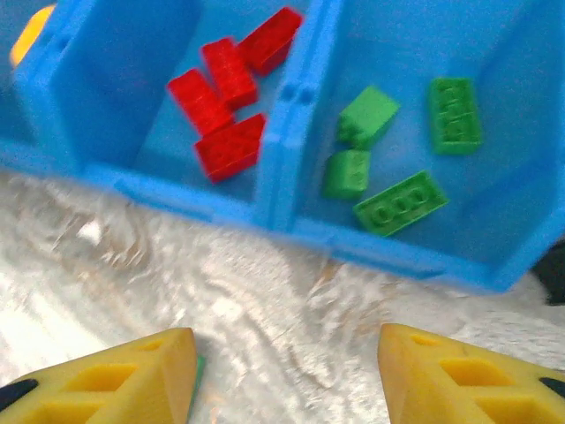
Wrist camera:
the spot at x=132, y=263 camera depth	0.279 metres
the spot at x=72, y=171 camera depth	0.242 metres
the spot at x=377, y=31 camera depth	0.320 metres
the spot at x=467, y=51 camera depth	0.312 metres
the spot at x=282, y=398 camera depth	0.246 metres
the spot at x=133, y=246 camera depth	0.283 metres
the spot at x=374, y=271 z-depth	0.271 metres
